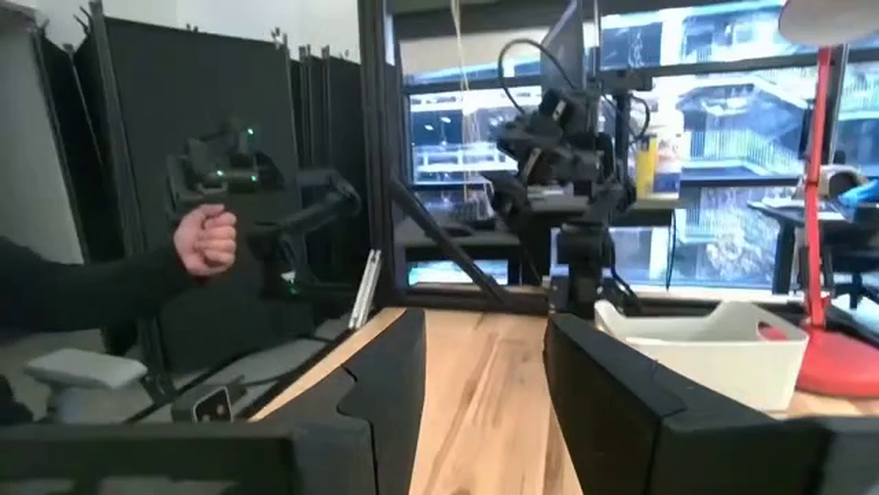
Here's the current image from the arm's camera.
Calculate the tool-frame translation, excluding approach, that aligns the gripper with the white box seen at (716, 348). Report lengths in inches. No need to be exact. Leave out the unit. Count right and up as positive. (+10, -8)
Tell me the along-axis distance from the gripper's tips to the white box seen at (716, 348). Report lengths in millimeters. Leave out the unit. 282
